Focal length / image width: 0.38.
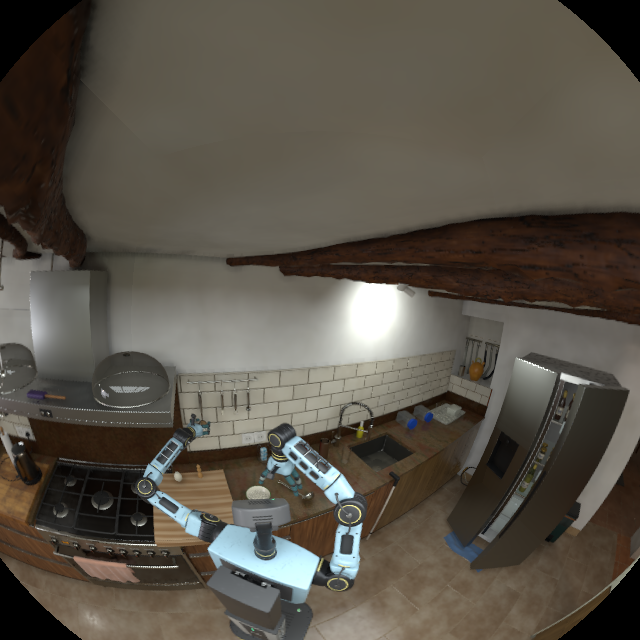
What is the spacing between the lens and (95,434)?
0.88 m

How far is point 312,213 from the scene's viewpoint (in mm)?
482

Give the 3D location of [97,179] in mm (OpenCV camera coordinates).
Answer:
(-368, -232, 224)

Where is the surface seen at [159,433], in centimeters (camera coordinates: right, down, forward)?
(-96.4, 68.2, 110.6)

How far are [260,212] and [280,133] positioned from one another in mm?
295

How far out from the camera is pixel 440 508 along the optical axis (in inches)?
69.52

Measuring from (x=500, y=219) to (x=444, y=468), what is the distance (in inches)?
96.00

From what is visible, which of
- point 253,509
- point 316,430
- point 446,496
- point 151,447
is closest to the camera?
point 253,509

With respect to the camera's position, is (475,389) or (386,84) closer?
(386,84)

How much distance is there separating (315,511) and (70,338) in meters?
1.50

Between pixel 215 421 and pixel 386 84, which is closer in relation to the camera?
pixel 386 84

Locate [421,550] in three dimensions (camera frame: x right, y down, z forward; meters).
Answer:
(0.892, 2.026, 1.275)

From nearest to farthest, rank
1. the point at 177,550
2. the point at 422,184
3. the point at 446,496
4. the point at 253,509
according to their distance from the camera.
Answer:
the point at 422,184
the point at 253,509
the point at 177,550
the point at 446,496

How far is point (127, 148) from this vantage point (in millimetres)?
178

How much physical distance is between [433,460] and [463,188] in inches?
81.92

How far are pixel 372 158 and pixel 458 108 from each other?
5.28 inches

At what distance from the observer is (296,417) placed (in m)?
1.58

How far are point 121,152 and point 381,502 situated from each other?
208.8 centimetres

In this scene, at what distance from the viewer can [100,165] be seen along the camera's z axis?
7.52 inches

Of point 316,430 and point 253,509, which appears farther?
point 316,430

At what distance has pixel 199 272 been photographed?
3.742 ft

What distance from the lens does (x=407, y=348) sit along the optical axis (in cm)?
205.9

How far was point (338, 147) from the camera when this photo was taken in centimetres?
23.1
